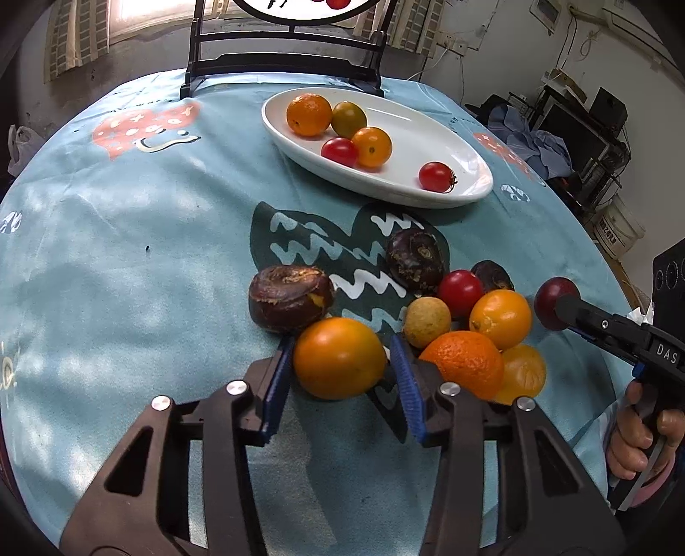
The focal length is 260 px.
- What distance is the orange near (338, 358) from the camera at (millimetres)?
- approximately 95 mm
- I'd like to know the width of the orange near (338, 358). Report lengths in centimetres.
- approximately 3.8 cm
